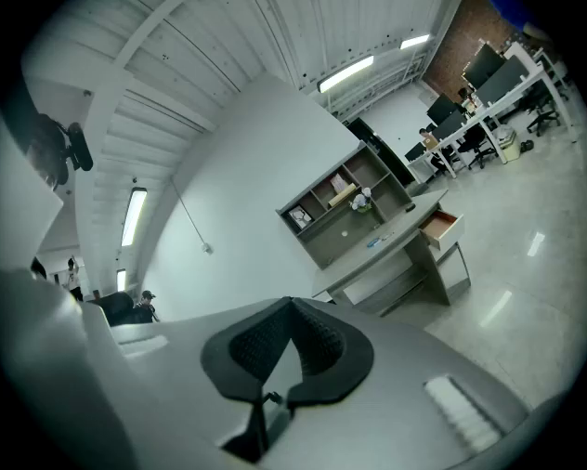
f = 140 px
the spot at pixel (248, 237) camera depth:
1.39 metres
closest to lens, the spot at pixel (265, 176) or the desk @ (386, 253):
the desk @ (386, 253)
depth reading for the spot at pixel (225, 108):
1.26 metres
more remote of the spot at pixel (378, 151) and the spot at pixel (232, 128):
the spot at pixel (378, 151)
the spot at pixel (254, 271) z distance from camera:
1.43 metres
